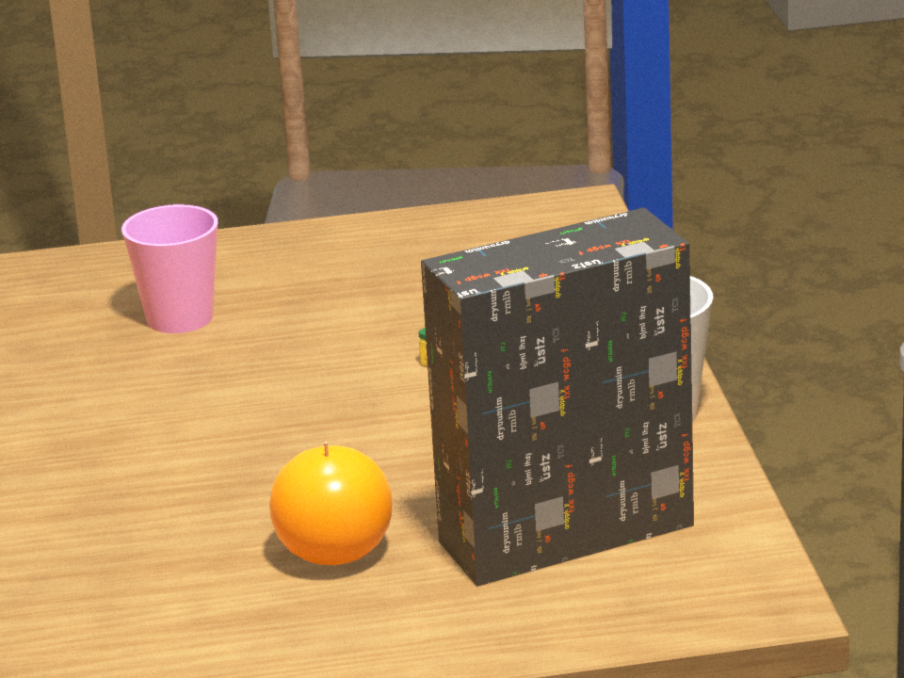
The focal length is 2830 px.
How much more depth does the cup at (173, 265) have than the box at (560, 393)? Use cm. Answer in JSON. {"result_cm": 36}
Guess how far the surface at (891, 72) is from the lens. Use cm. Answer in JSON. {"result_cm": 499}
Is the camera more than 80 centimeters away from the surface at (521, 326)? Answer in JSON. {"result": true}
What's the depth to the surface at (422, 340)? Use cm. Answer in JSON. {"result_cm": 215}
Tell me how far into the scene the surface at (483, 566) sits, measured from the camera. Use cm. Answer in JSON. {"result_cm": 188}
Distance of the surface at (298, 513) from the lens? Use cm. Answer in JSON. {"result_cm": 188}
Distance of the surface at (523, 333) from the lens? Use cm. Answer in JSON. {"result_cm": 181}
